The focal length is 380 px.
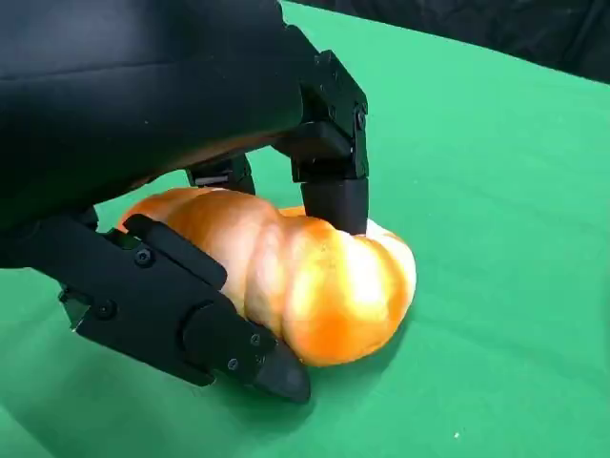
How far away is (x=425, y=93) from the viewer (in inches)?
12.94

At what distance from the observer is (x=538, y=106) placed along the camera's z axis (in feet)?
1.03

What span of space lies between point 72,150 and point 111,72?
0.01m

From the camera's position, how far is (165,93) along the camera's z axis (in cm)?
6.5

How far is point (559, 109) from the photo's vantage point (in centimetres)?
31.3

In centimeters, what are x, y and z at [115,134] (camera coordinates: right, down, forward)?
(-3.1, -1.6, 6.0)

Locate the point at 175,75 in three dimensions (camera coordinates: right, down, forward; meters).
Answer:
(-0.024, -0.027, 0.066)

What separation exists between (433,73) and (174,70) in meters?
0.35

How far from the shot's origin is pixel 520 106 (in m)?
0.32

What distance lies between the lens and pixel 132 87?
6.1 cm

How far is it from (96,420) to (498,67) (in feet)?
1.41

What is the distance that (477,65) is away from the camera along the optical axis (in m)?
0.38

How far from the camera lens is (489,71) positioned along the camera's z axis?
367 mm

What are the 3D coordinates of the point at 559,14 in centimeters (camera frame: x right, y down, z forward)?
(56.5, -49.0, 84.0)

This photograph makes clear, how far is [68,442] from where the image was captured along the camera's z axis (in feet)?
0.43
